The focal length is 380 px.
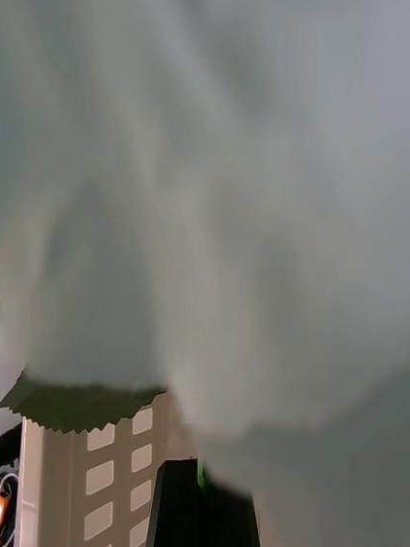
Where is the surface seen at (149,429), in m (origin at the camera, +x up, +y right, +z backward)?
(-0.113, -0.040, -0.274)

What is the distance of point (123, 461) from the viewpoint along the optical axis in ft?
0.814

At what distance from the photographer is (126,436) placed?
253 millimetres

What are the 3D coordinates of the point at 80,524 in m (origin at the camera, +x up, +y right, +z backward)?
(-0.144, -0.072, -0.215)

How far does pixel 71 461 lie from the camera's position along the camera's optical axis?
8.41 inches

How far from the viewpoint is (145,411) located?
271mm

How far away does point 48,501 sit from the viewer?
0.200 metres

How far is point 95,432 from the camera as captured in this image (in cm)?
23.0

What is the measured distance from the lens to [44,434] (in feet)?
0.661

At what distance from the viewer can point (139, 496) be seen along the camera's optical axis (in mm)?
259

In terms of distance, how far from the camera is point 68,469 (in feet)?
0.694
